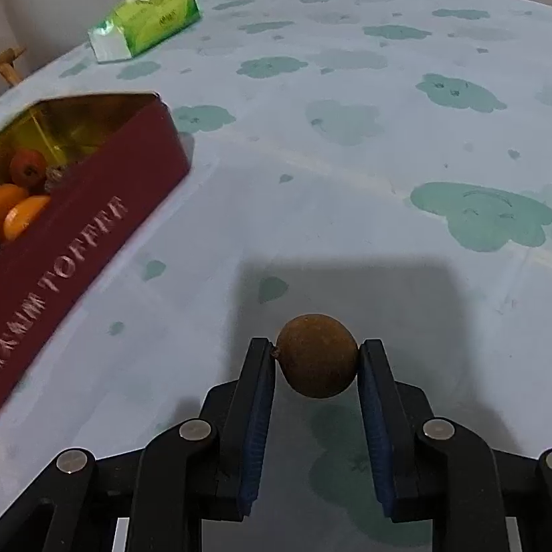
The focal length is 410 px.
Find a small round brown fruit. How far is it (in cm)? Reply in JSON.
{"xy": [318, 356], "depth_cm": 11.5}
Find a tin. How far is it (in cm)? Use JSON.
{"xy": [51, 261], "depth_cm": 15.9}
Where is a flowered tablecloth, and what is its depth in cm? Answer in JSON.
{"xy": [452, 114], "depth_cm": 23.9}
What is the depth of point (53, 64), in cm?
56.1
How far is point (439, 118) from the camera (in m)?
0.238
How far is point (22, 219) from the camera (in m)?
0.181
